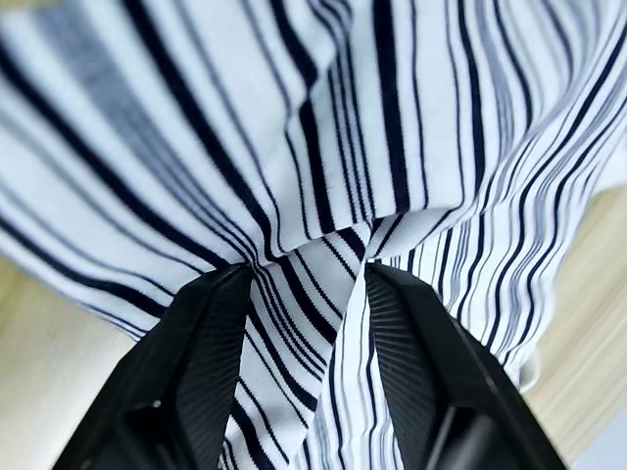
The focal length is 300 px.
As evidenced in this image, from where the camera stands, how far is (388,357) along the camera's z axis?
77 mm

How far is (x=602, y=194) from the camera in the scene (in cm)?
17.1

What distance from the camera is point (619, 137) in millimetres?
146

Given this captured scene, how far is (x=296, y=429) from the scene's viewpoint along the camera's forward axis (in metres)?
0.121

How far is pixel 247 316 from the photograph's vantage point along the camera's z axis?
0.341 ft

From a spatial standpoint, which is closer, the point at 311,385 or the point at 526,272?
the point at 311,385

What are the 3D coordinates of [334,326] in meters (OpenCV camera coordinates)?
(0.008, 0.029, 0.114)

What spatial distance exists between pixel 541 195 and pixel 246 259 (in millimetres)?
146

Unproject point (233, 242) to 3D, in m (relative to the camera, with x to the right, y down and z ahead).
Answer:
(-0.024, -0.003, 0.088)

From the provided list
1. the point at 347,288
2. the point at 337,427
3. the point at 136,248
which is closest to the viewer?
the point at 136,248

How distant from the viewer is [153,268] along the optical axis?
0.279ft

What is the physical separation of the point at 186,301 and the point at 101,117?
0.157 feet

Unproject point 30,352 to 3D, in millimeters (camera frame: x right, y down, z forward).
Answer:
(-86, 31, 90)

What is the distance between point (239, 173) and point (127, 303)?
5.2cm

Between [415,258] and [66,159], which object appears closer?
[66,159]

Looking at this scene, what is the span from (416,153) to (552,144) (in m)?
0.087

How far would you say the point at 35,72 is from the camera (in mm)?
62

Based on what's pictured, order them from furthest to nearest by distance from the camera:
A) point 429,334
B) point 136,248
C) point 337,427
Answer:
point 337,427
point 136,248
point 429,334

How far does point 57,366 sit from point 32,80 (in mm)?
83

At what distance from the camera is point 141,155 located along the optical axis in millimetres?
75

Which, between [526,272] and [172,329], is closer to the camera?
[172,329]

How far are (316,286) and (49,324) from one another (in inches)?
3.18

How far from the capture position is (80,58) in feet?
0.208
